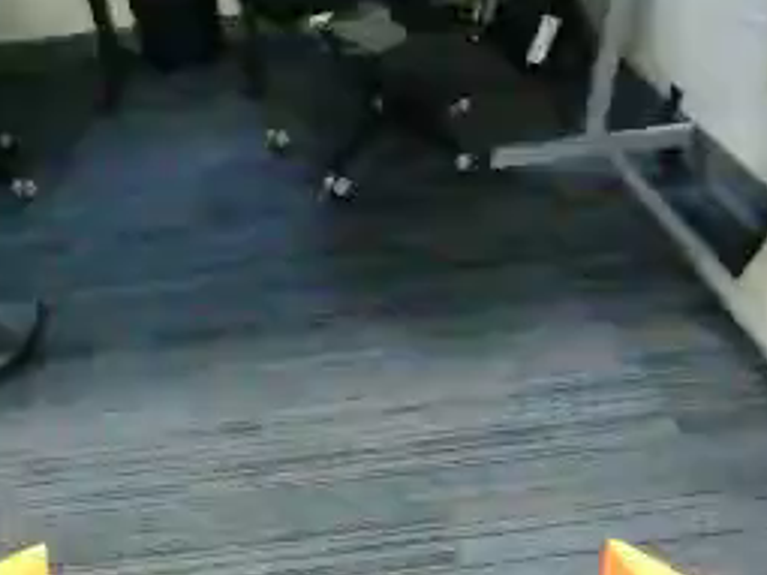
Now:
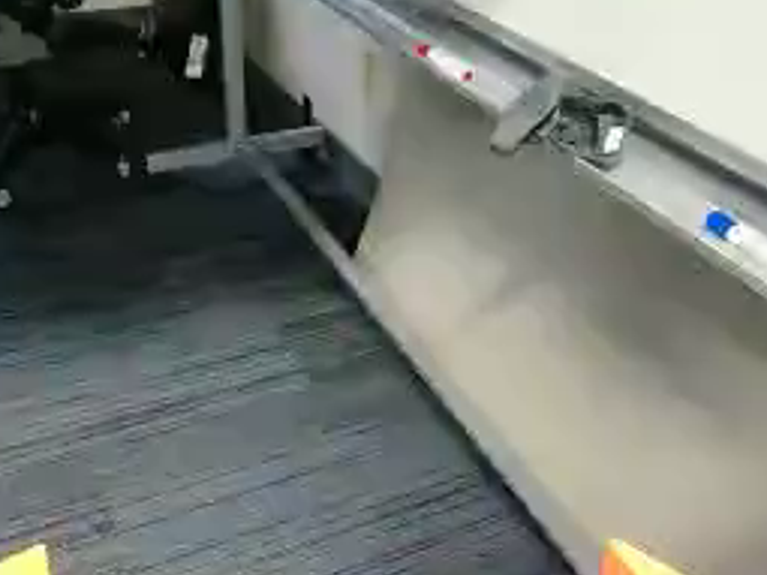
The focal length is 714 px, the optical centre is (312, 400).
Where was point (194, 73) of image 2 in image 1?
[536, 59]
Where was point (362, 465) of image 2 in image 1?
[746, 543]
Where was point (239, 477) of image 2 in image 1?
[594, 529]
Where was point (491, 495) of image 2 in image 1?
out of view
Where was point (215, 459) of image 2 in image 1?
[566, 503]
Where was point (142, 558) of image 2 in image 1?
out of view
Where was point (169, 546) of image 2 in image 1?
out of view
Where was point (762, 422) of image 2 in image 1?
out of view
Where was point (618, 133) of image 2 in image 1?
out of view
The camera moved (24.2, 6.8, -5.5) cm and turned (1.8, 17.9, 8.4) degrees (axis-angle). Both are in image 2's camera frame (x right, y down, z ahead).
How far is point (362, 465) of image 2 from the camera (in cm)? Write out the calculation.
In image 1: (746, 543)
Lens distortion: small
Corrected for the turn = (746, 543) rotated by (-1.8, -17.9, -8.4) degrees = (499, 505)
Disparity in x = 499 − 362 = 137 px
Pixels from centre = 499 − 312 = 187 px
Depth = (focal length × move right − pixels from centre × move ahead) / disparity = (714 × 24.2 − 187 × (-5.5)) / 137 = (17278.8 − (-1028.5)) / 137 = 18307.3 / 137 = 133.6 cm
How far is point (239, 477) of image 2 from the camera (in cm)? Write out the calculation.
In image 1: (594, 529)
Lens distortion: small
Corrected for the turn = (594, 529) rotated by (-1.8, -17.9, -8.4) degrees = (375, 518)
Disparity in x = 375 − 239 = 136 px
Pixels from centre = 375 − 312 = 63 px
Depth = (focal length × move right − pixels from centre × move ahead) / disparity = (714 × 24.2 − 63 × (-5.5)) / 136 = (17278.8 − (-346.5)) / 136 = 17625.3 / 136 = 129.6 cm
